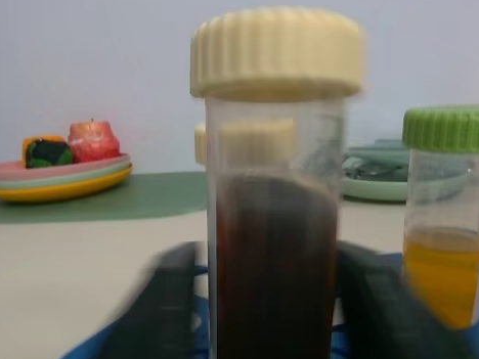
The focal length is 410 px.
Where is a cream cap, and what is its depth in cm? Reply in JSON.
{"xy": [282, 53], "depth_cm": 6.5}
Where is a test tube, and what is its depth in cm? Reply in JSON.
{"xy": [455, 141], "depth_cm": 11.8}
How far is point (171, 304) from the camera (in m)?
0.074
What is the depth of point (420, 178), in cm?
13.2
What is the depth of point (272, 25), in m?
0.065
